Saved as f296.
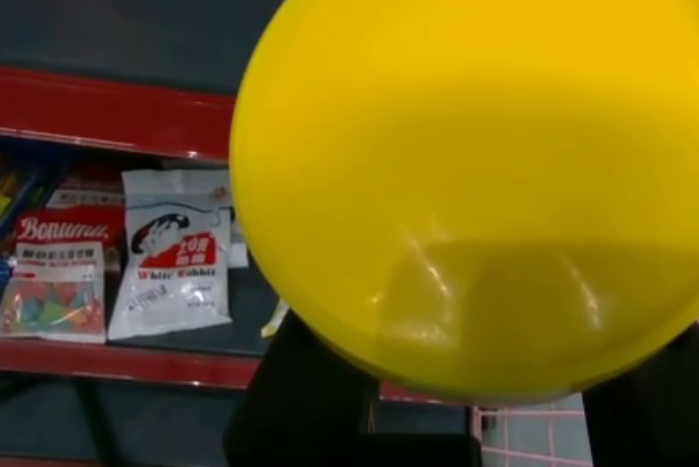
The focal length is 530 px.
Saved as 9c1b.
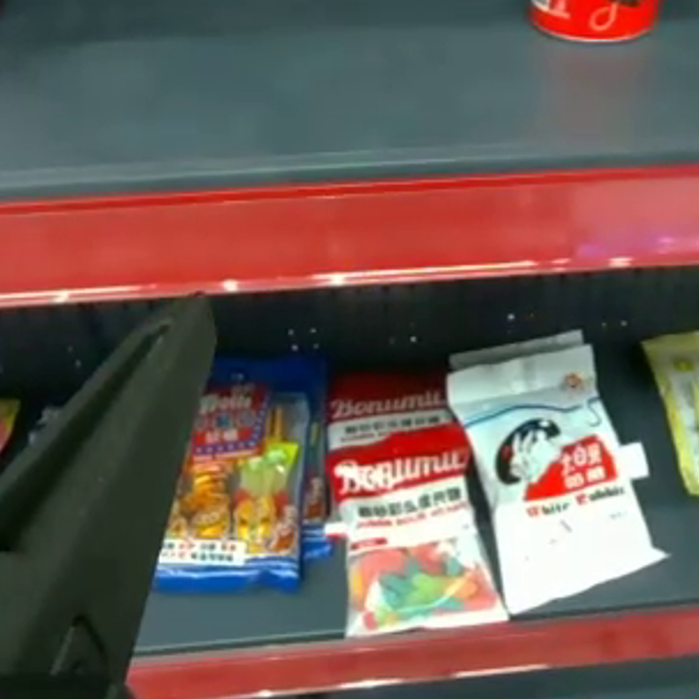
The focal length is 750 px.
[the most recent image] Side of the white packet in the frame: right.
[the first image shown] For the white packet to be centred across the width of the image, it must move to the right.
